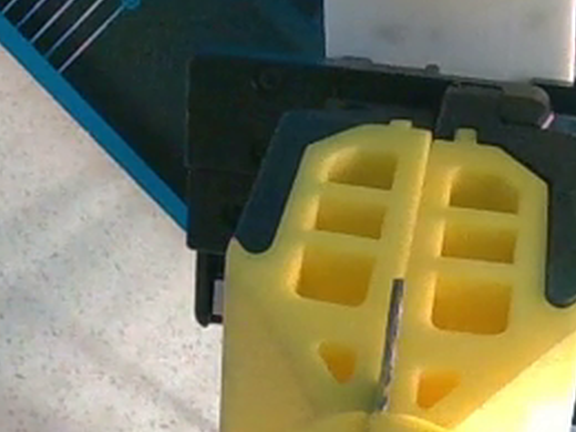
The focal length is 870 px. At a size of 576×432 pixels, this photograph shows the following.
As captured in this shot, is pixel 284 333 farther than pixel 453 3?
No

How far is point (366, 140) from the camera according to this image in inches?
5.43

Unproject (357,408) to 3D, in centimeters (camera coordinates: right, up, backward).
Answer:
(0.8, -2.2, -10.2)

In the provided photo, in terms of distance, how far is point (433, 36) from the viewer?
171mm

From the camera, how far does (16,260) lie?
1.781 ft

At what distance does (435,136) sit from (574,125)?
38 millimetres

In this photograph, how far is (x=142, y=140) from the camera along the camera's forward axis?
0.81m

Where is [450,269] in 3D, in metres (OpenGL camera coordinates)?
(0.022, -0.007, -0.117)

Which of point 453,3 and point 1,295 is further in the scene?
point 1,295

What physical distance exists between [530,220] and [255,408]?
0.05m

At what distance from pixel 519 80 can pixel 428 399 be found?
9.0 centimetres

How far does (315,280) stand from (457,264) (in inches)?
0.78

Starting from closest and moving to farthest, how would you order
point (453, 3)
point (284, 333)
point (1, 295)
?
point (284, 333) < point (453, 3) < point (1, 295)

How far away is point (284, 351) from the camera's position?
0.11 m

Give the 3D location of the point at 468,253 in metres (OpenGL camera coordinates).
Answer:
(0.026, -0.005, -0.125)

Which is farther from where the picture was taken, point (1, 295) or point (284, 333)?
point (1, 295)

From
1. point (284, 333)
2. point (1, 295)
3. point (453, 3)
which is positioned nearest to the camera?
point (284, 333)

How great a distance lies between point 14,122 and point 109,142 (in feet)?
0.42

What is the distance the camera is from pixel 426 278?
116mm

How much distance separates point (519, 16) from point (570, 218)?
5.7 centimetres

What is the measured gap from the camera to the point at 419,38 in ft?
0.56

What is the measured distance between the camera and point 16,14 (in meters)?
0.80

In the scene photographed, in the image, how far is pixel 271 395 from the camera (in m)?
0.11
